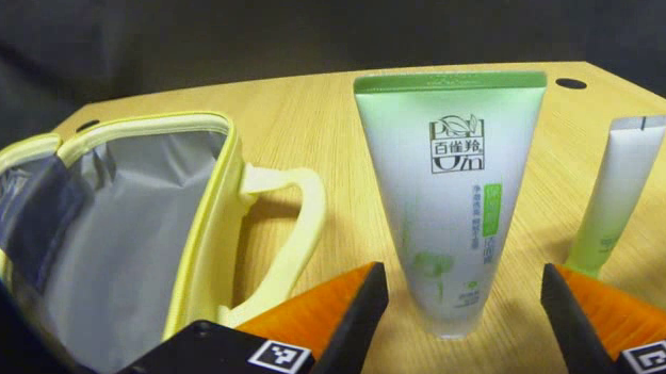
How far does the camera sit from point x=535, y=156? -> About 10.4 in.
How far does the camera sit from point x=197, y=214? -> About 7.0 in.
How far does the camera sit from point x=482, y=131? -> About 3.0 in.
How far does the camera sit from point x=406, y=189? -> About 3.8 in.
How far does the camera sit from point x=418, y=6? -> About 18.1 in.
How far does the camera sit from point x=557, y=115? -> About 12.6 in.
